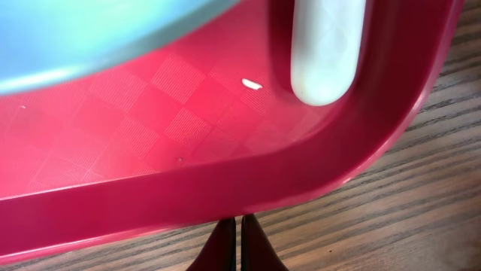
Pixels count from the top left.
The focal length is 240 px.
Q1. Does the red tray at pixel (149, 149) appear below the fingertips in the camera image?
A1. Nope.

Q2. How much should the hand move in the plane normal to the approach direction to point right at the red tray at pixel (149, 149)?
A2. Left 33 mm, up 29 mm.

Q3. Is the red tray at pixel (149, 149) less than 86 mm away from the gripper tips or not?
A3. Yep.

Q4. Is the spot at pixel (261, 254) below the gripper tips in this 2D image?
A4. Yep.

